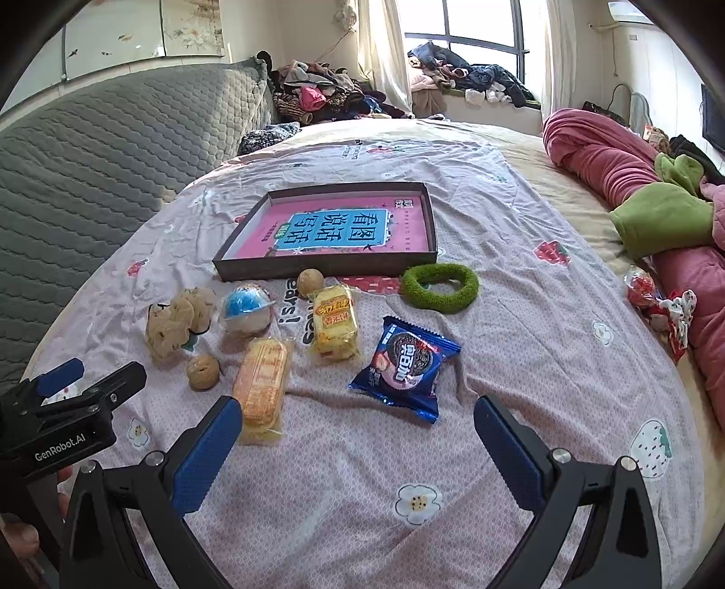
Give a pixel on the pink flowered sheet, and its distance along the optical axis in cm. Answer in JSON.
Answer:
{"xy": [521, 363], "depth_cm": 21.8}

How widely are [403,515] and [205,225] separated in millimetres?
597

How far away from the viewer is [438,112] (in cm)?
204.6

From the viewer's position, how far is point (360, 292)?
31.5cm

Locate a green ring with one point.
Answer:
(441, 287)

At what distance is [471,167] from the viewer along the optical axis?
57.5 centimetres

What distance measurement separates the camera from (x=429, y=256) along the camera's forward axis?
1.014 feet

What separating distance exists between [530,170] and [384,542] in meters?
0.890

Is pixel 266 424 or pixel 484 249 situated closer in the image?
pixel 266 424

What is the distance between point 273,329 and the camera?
286 millimetres

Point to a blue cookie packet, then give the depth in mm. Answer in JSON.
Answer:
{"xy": [405, 363], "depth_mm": 208}

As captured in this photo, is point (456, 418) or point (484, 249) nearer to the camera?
point (456, 418)

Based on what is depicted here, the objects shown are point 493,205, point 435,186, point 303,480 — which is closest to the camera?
point 303,480

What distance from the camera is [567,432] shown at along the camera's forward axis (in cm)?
15.9

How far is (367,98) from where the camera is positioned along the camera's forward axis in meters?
1.531

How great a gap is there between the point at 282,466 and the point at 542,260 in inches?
15.32

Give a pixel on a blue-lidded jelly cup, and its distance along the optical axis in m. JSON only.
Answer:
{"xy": [247, 311], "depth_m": 0.243}

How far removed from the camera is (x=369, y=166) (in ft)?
1.959

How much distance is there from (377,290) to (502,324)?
0.467 feet

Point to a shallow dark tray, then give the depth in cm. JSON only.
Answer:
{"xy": [326, 267], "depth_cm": 33.7}

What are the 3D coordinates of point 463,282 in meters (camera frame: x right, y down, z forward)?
(0.115, -0.038, 0.296)

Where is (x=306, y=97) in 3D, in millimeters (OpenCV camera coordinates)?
(-349, -1414, 1355)

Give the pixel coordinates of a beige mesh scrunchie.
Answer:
(179, 324)
